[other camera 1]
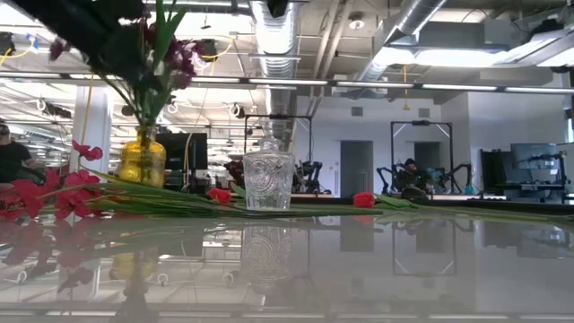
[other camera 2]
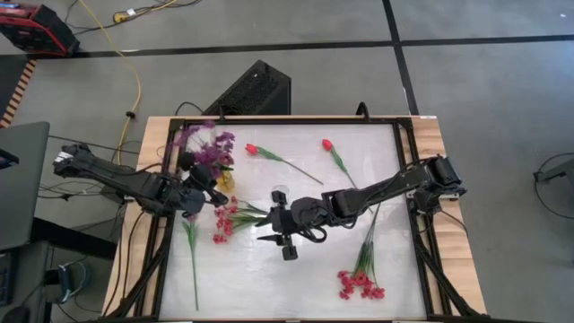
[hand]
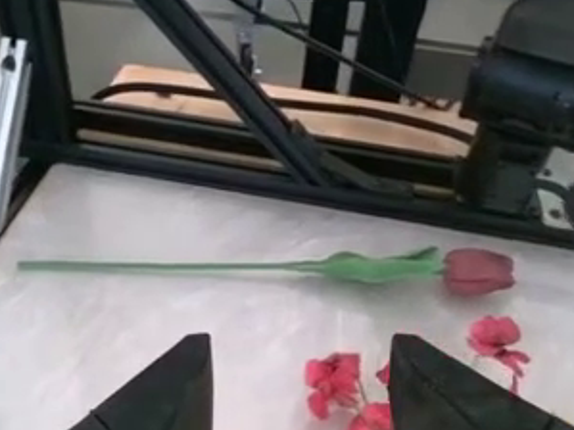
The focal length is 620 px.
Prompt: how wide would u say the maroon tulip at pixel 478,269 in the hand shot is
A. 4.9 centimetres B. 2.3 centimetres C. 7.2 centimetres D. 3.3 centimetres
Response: D

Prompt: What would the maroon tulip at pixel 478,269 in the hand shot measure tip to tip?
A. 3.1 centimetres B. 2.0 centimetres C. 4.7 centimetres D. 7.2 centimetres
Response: C

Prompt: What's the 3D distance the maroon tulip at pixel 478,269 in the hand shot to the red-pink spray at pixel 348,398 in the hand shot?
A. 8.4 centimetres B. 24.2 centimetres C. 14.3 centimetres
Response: C

